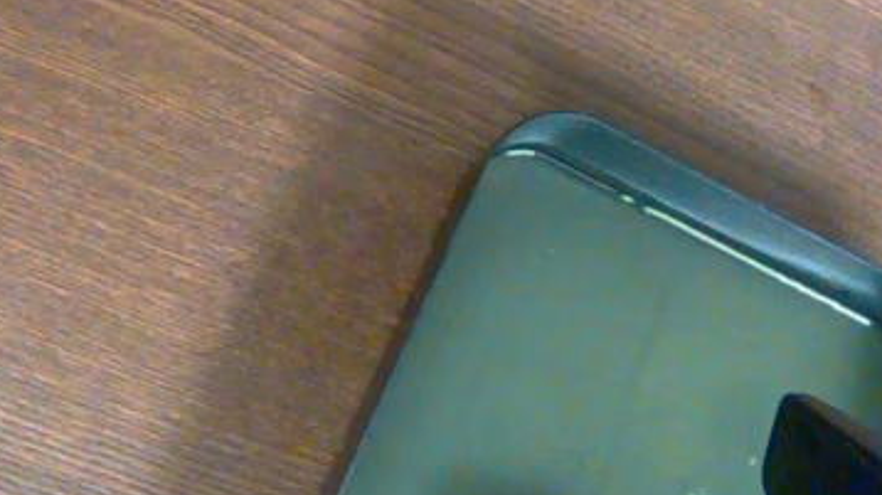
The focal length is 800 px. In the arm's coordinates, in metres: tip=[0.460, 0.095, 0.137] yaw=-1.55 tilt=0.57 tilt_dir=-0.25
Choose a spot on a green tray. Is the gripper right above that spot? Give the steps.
Green tray: pixel (673, 333)
Spot straight below the gripper: (291, 317)
Gap right in the image ≈ 0.122 m
Gap up in the image ≈ -0.007 m
Image right, in the arm's axes = (cos(yaw), sin(yaw)) = (cos(-1.55), sin(-1.55)) = (0.021, -1.000)
Image up, in the arm's axes = (-sin(yaw), cos(yaw)) = (1.000, 0.021)
Move = gap right × image right + gap up × image up = 0.122 × (0.021, -1.000) + (-0.007) × (1.000, 0.021) = (-0.004, -0.122) m
Target = tip + move = (0.460, 0.095) + (-0.004, -0.122) = (0.456, -0.027) m
Length of the move = √((-0.004)² + (-0.122)²) = 0.122 m
Lined up (within 0.02 m)? 0.122 ≥ 0.02, so no
